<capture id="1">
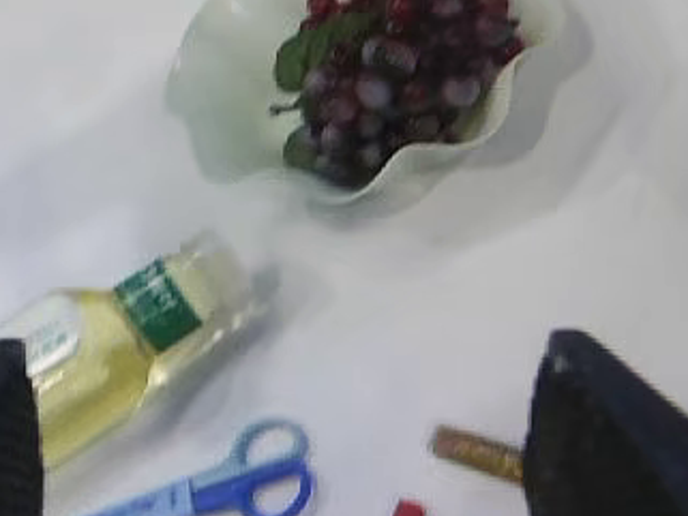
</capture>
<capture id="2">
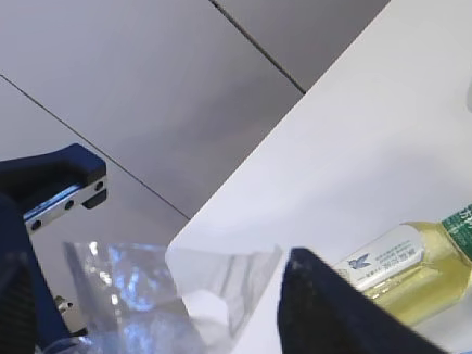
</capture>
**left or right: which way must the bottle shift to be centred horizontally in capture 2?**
Left.

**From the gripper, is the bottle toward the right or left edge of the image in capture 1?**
Left.

